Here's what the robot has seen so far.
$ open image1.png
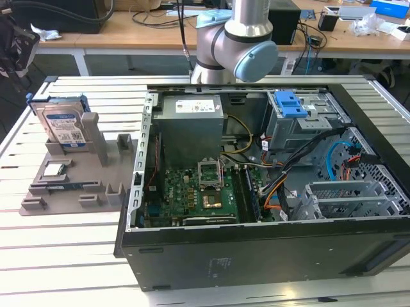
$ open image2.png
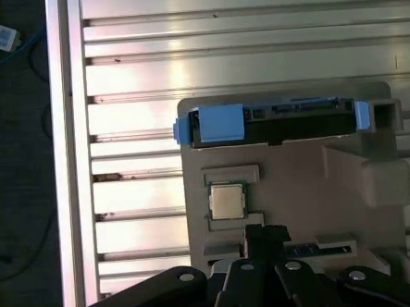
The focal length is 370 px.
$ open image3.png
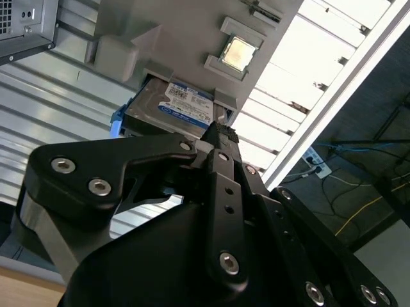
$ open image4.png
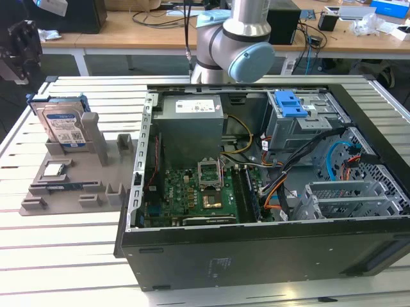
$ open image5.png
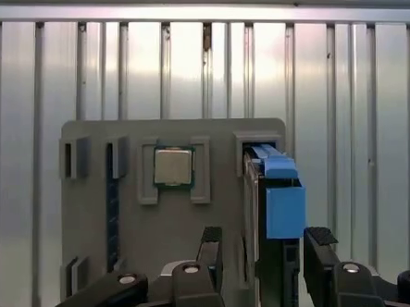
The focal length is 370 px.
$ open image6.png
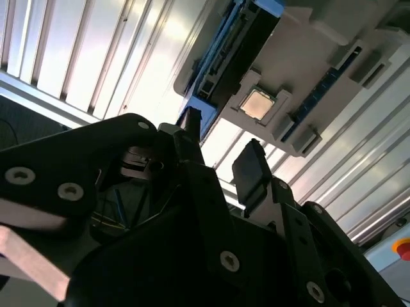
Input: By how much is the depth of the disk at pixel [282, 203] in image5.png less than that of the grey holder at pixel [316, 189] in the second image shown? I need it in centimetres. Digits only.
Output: 17.7
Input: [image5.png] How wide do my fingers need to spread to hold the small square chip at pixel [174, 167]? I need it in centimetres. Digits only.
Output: 3.3
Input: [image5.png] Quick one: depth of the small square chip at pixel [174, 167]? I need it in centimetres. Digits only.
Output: 32.5
